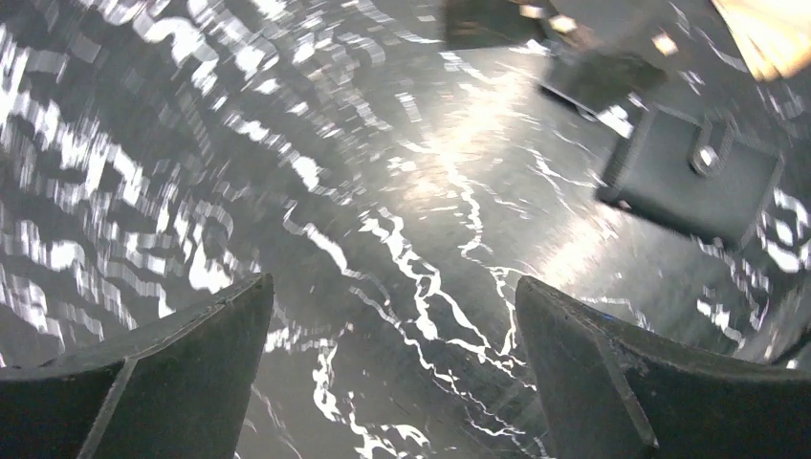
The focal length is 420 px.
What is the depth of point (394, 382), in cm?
33.8
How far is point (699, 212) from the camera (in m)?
0.313
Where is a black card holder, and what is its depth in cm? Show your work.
Location: (690, 176)
Edge pixels: (619, 139), (766, 200)
Size in the image = sqrt((766 - 619)^2 + (200 - 139)^2) = 159 px
Real size ≈ 11.7 cm
Distance from the camera = focal length * real size / size in the image = 420 * 11.7 / 159 = 30.9 cm
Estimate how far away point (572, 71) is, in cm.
31.2
